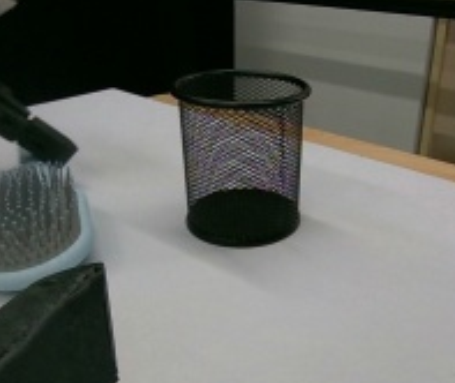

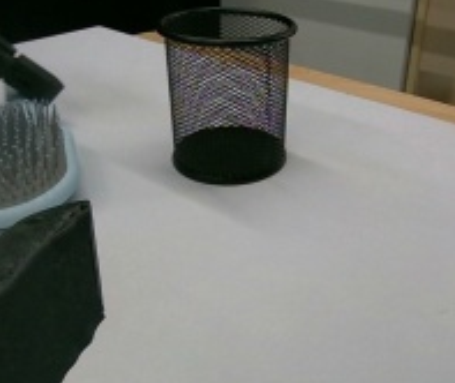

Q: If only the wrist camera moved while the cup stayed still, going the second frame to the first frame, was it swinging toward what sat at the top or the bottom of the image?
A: the top
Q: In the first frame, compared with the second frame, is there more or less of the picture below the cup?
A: less
